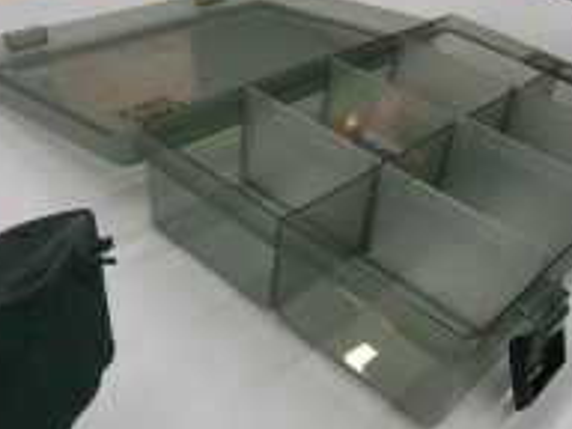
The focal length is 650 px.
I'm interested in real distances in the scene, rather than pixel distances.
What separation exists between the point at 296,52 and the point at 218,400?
0.777 ft

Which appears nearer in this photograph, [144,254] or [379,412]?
[379,412]

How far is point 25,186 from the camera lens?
0.256 metres

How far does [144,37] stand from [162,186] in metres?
0.158

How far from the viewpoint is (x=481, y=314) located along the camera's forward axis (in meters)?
0.209

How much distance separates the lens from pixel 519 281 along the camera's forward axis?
0.194 metres

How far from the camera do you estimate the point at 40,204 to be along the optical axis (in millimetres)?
248

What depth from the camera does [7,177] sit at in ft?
0.851

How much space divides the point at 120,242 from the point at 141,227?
0.034ft

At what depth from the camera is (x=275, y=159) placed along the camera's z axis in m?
0.251

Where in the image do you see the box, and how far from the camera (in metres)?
(400, 210), 0.215 metres

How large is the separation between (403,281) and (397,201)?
3.1 centimetres

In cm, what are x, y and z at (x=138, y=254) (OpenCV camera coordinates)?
(-5.1, 1.5, 23.1)

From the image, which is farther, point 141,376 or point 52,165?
point 52,165

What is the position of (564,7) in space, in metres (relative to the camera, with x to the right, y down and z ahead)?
(0.226, -0.168, 0.519)

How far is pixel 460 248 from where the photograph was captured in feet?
0.673

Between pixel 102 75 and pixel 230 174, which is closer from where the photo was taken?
pixel 230 174

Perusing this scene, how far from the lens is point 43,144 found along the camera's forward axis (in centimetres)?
27.9
